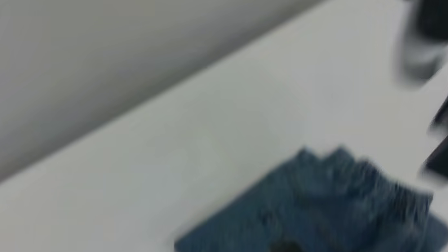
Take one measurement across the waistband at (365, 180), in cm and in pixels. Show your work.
True size ~ 14.1 cm
Edges: (324, 159), (427, 213)
Size in the image = sqrt((427 - 324)**2 + (213 - 159)**2) = 116 px
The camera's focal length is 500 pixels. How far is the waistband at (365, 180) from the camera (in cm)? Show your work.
Distance from the camera = focal length * true size / size in the image = 500 * 14.1 / 116 = 60.8 cm
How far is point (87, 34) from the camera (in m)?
0.67
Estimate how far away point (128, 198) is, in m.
0.67
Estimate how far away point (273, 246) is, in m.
0.59
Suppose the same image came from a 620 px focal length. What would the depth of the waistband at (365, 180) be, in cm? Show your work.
Distance from the camera = focal length * true size / size in the image = 620 * 14.1 / 116 = 75.4 cm
